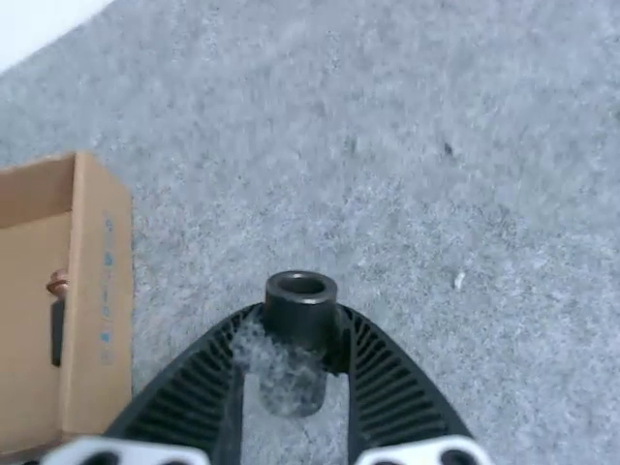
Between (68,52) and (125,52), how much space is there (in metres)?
0.056

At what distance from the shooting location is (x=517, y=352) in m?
0.213

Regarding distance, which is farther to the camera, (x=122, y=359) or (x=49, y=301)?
(x=49, y=301)

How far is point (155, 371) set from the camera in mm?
239

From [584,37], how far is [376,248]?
20.0 centimetres

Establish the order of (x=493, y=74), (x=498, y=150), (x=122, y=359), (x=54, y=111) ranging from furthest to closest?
(x=54, y=111), (x=493, y=74), (x=498, y=150), (x=122, y=359)

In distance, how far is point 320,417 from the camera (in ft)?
0.708

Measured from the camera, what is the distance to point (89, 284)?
22.3 cm

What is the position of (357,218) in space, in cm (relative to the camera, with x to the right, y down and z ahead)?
(2.2, -0.9, 25.7)

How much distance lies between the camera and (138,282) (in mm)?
263

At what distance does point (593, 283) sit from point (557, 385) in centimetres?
5.5

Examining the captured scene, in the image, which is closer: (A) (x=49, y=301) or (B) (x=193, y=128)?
(A) (x=49, y=301)

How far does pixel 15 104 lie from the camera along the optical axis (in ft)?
1.151

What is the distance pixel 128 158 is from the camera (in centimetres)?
30.5

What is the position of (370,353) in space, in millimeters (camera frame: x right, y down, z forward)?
(12, 29, 105)

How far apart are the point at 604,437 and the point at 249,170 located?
0.770ft

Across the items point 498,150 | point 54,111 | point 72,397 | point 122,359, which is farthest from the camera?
point 54,111

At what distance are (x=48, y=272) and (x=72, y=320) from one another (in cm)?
8.9

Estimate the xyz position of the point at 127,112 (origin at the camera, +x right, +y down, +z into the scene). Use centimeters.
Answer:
(-14.3, -8.9, 32.4)

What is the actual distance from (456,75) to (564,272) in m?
0.145

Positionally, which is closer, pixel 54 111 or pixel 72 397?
pixel 72 397

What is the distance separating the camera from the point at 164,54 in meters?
0.345

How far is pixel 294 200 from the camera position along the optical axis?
26.9 cm
